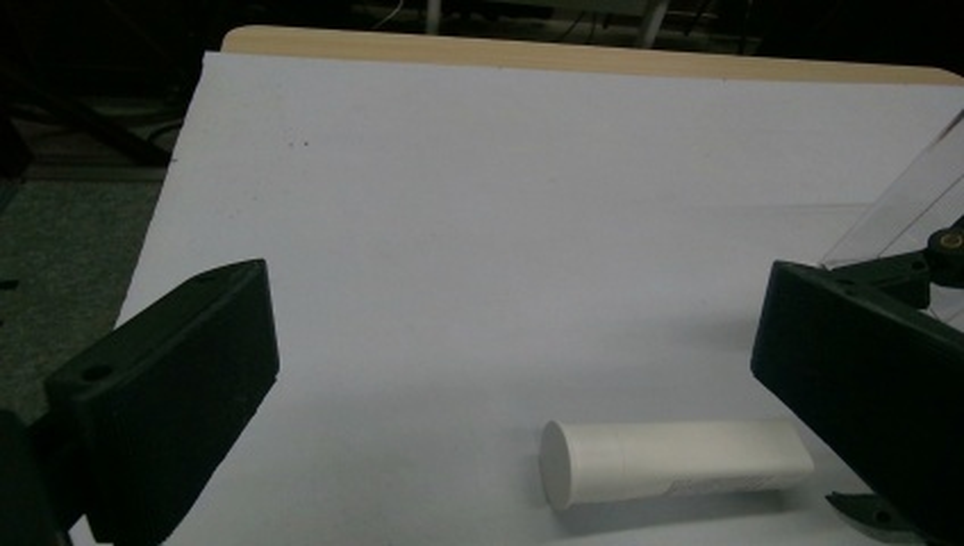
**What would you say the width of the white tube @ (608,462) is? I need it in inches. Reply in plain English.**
The span of the white tube @ (608,462) from edge to edge is 0.9 inches.

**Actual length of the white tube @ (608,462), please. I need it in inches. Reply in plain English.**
The longest visible dimension of the white tube @ (608,462) is 3.7 inches.

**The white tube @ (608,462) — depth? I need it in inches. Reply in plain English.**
The distance between the camera and the white tube @ (608,462) comes out to 6.0 inches.

